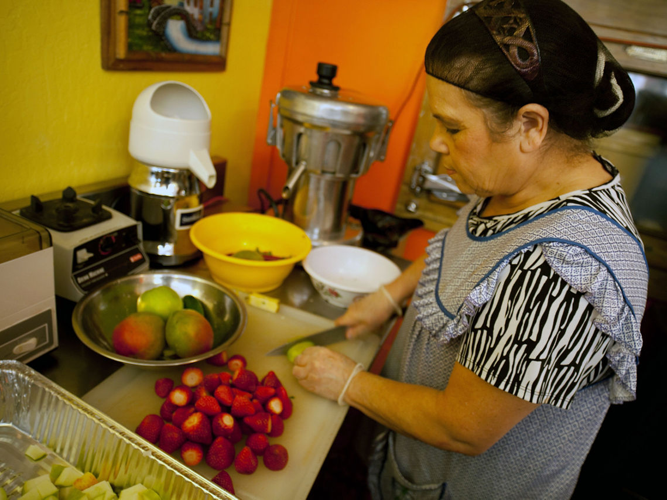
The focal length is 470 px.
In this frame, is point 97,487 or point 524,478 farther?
point 524,478

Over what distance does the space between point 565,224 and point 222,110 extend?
4.39 ft

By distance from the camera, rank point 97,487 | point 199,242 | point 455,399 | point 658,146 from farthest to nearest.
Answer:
1. point 658,146
2. point 199,242
3. point 455,399
4. point 97,487

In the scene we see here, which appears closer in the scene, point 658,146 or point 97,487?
point 97,487

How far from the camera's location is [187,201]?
121 centimetres

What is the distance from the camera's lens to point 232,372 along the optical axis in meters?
0.97

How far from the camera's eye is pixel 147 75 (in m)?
1.32

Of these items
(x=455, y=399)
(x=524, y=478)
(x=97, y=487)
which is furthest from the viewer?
(x=524, y=478)

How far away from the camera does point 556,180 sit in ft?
2.65

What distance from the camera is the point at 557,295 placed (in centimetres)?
67

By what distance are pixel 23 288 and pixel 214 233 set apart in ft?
1.99

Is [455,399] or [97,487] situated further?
[455,399]

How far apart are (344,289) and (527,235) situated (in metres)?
0.60

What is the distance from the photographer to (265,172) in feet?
6.88

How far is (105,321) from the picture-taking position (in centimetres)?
97

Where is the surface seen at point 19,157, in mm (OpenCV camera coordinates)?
(-690, -204, 1049)

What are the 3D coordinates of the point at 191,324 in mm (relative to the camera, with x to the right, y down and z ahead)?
(-271, 142, 909)

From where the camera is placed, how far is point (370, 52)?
1881mm

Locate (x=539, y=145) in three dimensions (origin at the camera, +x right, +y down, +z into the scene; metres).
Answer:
(0.33, -0.17, 0.75)

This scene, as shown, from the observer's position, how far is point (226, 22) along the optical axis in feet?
5.11

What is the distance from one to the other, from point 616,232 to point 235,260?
31.8 inches

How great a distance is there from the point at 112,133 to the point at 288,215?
574mm

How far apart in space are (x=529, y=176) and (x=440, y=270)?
27 centimetres
